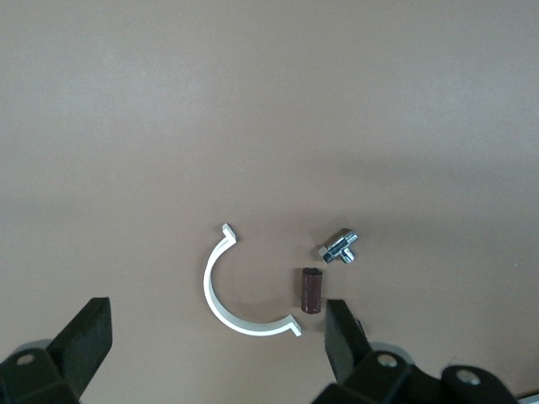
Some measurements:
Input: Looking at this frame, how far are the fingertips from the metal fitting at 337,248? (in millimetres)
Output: 391 millimetres
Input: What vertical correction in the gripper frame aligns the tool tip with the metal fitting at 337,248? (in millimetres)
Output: down 64 millimetres
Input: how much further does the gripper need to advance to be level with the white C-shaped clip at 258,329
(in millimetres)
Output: 372 millimetres
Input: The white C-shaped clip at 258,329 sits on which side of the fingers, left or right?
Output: right
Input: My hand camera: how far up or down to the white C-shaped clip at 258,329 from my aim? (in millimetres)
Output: down 194 millimetres
